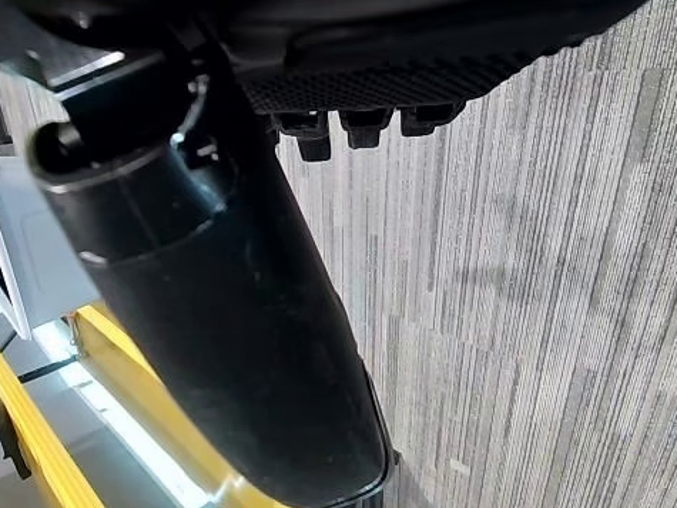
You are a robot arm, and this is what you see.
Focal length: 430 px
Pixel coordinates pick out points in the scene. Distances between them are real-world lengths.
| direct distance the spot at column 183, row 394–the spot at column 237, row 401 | 11 mm |
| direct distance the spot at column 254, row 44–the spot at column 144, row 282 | 39 mm |
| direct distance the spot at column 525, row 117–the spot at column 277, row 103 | 671 mm |
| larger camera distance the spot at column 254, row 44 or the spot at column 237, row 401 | The spot at column 237, row 401 |
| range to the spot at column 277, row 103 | 76 mm |
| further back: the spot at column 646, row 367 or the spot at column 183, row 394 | The spot at column 646, row 367 |
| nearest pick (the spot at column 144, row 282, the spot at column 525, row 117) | The spot at column 144, row 282 |
